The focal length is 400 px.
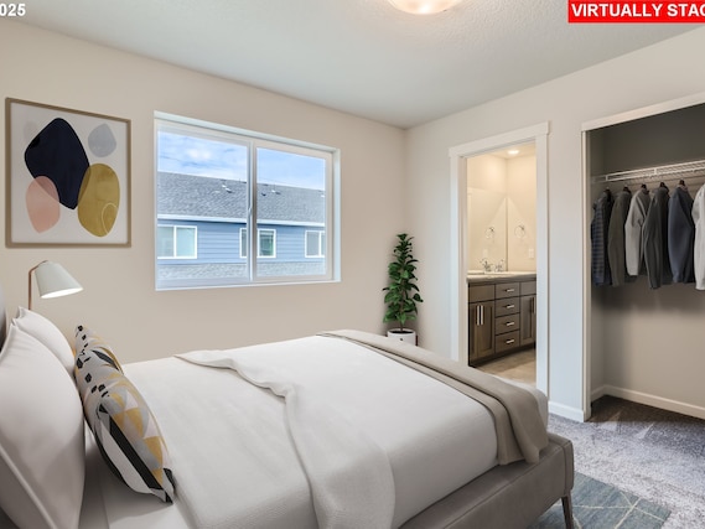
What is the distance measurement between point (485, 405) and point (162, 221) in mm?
2596

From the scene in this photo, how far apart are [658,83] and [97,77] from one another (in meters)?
3.60

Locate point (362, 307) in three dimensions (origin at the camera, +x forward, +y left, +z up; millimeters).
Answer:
(4014, -104, -433)

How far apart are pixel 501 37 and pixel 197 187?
2.39m

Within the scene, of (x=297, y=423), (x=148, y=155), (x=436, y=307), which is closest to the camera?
(x=297, y=423)

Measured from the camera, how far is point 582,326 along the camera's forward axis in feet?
9.50

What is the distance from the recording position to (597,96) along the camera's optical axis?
2783 millimetres

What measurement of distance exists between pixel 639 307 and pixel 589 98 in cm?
175

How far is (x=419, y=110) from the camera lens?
3.73m

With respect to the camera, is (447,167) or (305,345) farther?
(447,167)

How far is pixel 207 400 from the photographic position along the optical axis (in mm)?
1516

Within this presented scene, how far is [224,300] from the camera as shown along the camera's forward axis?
3.18m

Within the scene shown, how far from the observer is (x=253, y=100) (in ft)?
10.8

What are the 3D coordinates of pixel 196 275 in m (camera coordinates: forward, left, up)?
(3.18, 1.22, -0.09)

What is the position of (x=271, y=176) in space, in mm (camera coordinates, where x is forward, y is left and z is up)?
(3576, 708, 779)

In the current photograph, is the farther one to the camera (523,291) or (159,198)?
(523,291)

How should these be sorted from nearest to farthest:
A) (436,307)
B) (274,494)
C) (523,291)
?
(274,494) → (436,307) → (523,291)

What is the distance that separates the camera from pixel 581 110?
9.41 feet

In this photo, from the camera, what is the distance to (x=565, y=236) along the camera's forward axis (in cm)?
298

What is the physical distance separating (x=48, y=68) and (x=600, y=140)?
4.07m

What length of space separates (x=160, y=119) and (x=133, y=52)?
44cm

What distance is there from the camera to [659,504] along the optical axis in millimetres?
1874

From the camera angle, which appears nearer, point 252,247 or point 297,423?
point 297,423
